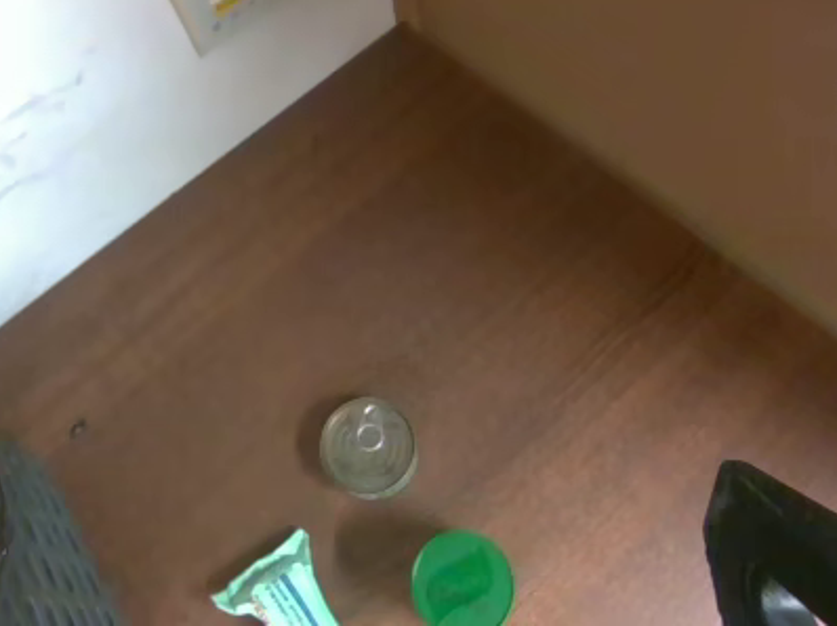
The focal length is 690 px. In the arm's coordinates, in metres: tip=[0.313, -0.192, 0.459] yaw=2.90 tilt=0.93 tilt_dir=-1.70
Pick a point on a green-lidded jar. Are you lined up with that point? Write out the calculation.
Green-lidded jar: pixel (463, 587)
Where the gripper would land if lowered vertically: (449, 588)
Error right in the picture ≈ 0.009 m
Error up in the picture ≈ 0.001 m
Picture right, in the arm's axes = (cos(yaw), sin(yaw)) = (cos(2.90), sin(2.90)) = (-0.971, 0.239)
Picture up, in the arm's axes = (-sin(yaw), cos(yaw)) = (-0.239, -0.971)
Move = error right × picture right + error up × picture up = 0.009 × (-0.971, 0.239) + 0.001 × (-0.239, -0.971) = (-0.009, 0.001) m
New position = tip + move = (0.313, -0.192) + (-0.009, 0.001) = (0.304, -0.191) m
Length of the move = √((-0.009)² + 0.001²) = 0.009 m
Lined up (within 0.02 m)? 0.009 < 0.02, so yes
